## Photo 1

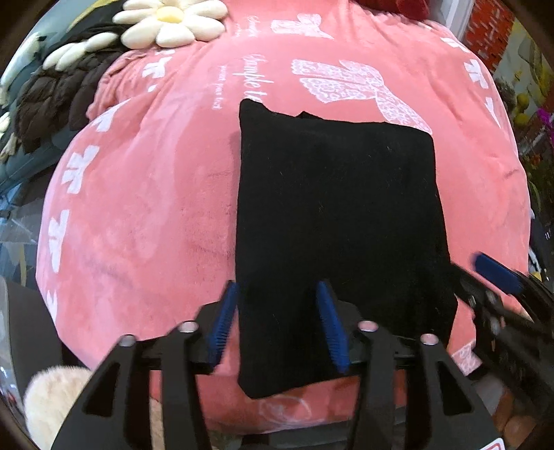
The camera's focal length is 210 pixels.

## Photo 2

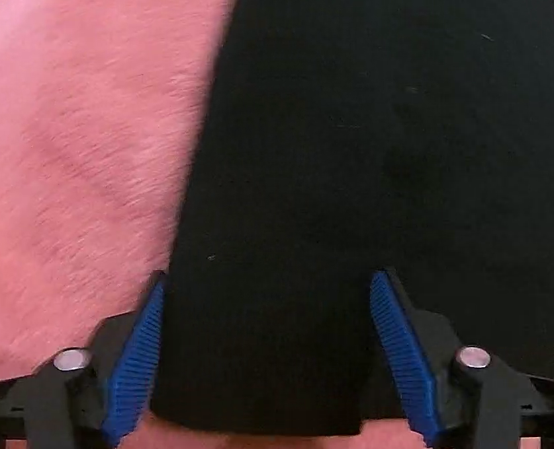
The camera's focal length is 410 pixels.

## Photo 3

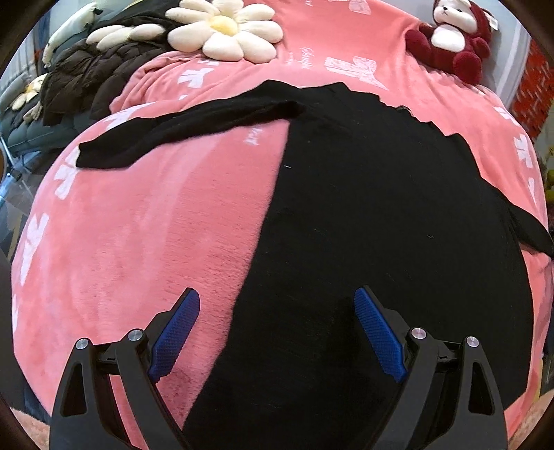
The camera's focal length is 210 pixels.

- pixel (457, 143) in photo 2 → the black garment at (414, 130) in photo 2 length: 2.6cm
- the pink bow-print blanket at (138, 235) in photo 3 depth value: 15.0cm
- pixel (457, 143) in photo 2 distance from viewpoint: 17.4cm
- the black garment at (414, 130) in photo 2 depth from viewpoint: 16.6cm
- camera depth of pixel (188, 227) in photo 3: 15.2cm
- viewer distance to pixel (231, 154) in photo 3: 19.8cm
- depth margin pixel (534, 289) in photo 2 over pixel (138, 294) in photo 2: 5.8cm
